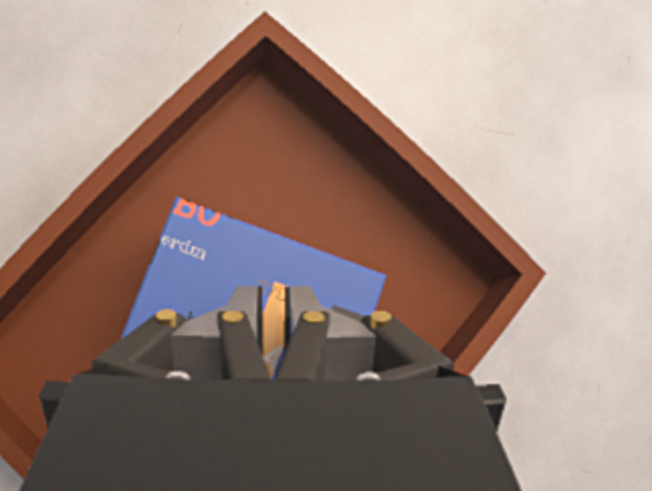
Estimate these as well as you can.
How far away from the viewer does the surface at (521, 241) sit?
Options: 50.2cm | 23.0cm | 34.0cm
23.0cm
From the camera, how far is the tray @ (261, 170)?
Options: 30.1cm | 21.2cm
21.2cm
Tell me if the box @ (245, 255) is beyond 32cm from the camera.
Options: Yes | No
No
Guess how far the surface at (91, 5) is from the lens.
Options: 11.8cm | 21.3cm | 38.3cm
21.3cm
